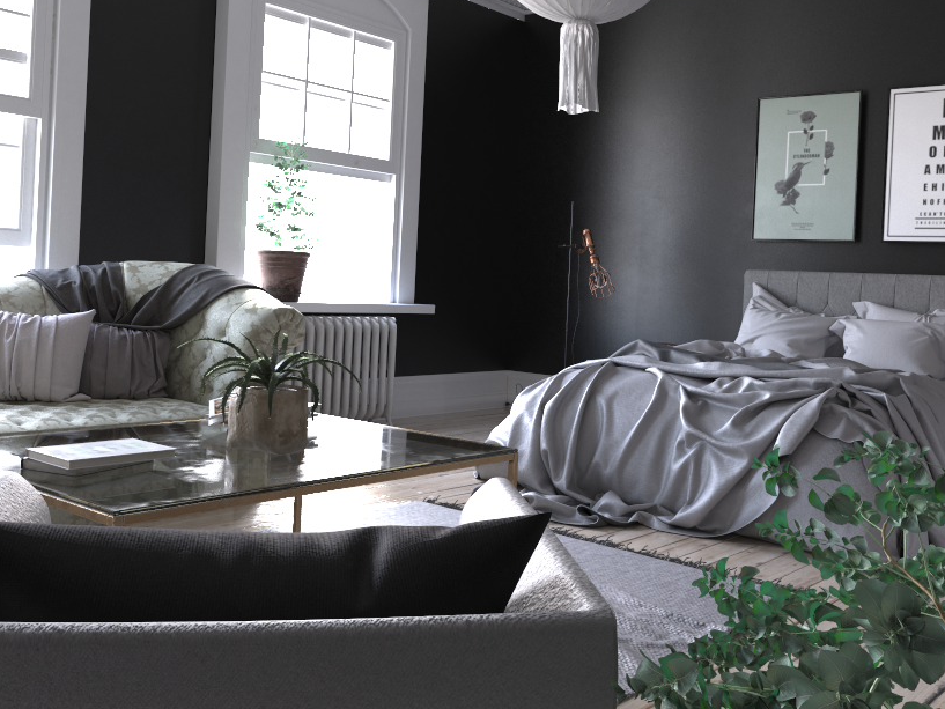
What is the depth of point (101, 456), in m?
2.717
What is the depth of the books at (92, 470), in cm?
277.3
